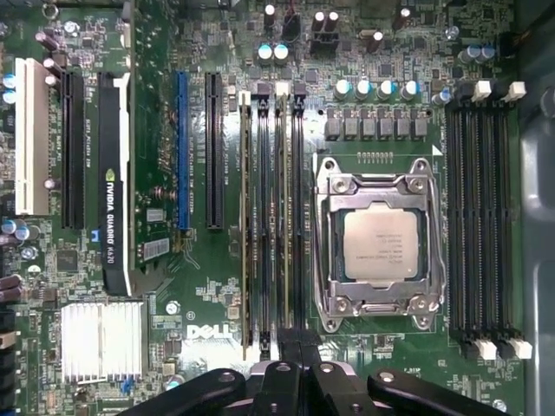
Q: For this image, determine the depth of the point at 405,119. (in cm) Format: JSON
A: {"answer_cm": 20.1}
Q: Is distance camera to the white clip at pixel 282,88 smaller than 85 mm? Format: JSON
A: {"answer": false}
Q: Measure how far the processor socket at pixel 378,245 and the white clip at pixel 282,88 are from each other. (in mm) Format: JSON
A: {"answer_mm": 103}
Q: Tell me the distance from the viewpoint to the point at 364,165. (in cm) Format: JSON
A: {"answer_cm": 20.6}
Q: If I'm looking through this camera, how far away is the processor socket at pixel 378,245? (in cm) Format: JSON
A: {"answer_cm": 19.8}
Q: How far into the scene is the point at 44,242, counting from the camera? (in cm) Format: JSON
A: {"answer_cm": 19.9}
